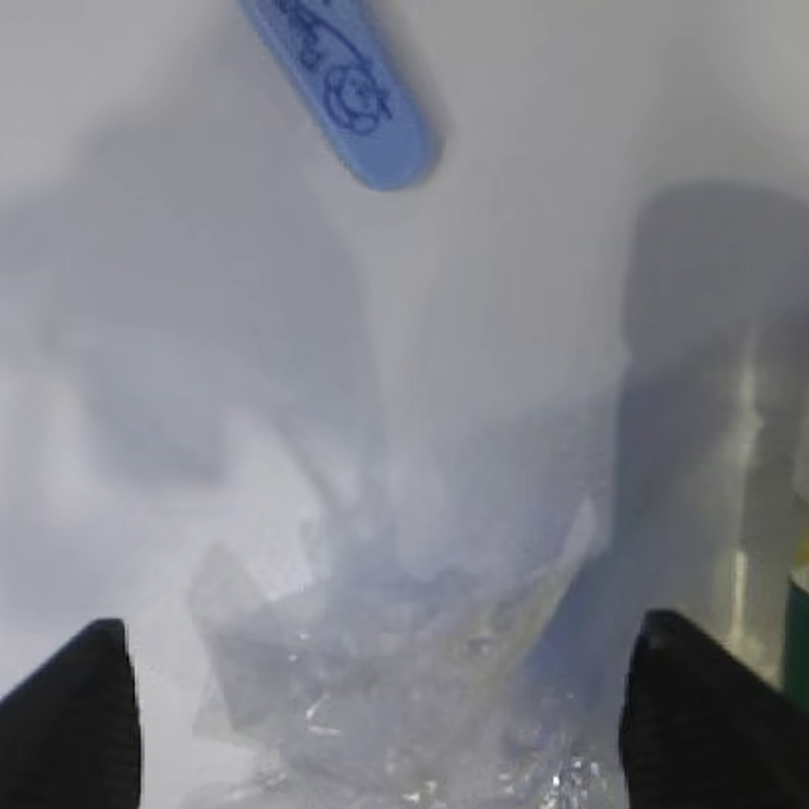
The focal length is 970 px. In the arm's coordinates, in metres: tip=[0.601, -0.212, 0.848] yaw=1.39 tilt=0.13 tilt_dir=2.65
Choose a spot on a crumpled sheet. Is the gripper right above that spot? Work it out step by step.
Crumpled sheet: pixel (383, 784)
Where the gripper would land: (359, 489)
Error right in the picture ≈ 0.005 m
Error up in the picture ≈ -0.058 m
Picture right, in the arm's axes = (cos(yaw), sin(yaw)) = (cos(1.39), sin(1.39)) = (0.180, 0.984)
Picture up, in the arm's axes = (-sin(yaw), cos(yaw)) = (-0.984, 0.180)
Move = error right * picture right + error up * picture up = 0.005 * (0.180, 0.984) + (-0.058) * (-0.984, 0.180) = (0.058, -0.006) m
Goal = tip + move = (0.601, -0.212) + (0.058, -0.006) = (0.659, -0.218) m
Length of the move = sqrt(0.058^2 + (-0.006)^2) = 0.058 m
Lined up (within 0.02 m)? 0.058 >= 0.02, so no
